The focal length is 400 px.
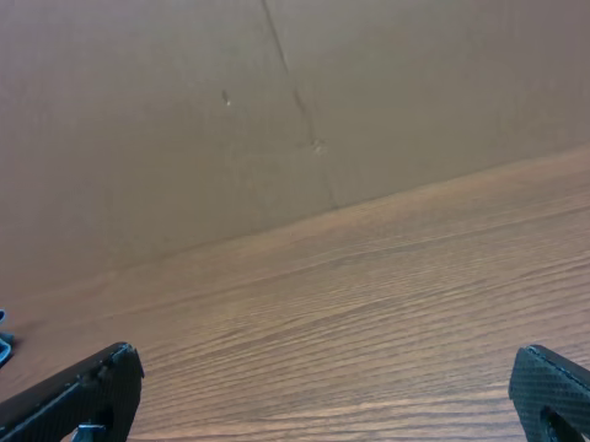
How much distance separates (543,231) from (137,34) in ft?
1.886

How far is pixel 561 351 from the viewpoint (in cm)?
27.4

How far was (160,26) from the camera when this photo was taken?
1.824 ft

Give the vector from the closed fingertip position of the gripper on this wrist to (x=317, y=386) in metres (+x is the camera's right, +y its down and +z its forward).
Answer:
(0.013, 0.106, 0.243)

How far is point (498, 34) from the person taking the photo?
1.616ft

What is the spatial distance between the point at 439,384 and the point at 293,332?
165mm

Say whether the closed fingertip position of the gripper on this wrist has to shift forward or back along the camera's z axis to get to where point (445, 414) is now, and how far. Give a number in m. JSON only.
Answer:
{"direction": "forward", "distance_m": 0.175}

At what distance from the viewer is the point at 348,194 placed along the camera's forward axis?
0.634 meters

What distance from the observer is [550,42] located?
0.486 m

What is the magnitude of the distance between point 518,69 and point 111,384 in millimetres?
588

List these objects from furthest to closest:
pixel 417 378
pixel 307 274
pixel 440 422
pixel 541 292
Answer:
pixel 307 274 → pixel 541 292 → pixel 417 378 → pixel 440 422

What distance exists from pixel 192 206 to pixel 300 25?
339 millimetres

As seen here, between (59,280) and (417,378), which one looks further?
(59,280)

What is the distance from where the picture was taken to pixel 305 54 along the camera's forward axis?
0.545 m

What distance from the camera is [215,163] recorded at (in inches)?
25.39

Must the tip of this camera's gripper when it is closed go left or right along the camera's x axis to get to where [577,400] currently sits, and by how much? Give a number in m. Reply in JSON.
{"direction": "right", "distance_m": 0.044}

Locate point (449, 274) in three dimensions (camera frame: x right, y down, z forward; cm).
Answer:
(15.9, 5.5, 39.9)

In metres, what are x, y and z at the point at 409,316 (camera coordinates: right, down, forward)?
(0.109, 0.090, 0.369)

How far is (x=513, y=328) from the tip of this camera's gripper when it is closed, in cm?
27.9

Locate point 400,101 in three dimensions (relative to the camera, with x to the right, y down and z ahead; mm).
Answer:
(149, -170, 553)

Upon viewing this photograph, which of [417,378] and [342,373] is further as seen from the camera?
[342,373]

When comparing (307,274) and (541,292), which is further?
(307,274)

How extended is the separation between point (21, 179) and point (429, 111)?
0.683m

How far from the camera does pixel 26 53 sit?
603mm

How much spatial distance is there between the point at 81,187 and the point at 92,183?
2.4cm

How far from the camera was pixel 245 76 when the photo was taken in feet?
1.876

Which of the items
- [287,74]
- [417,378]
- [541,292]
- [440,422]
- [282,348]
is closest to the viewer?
[440,422]
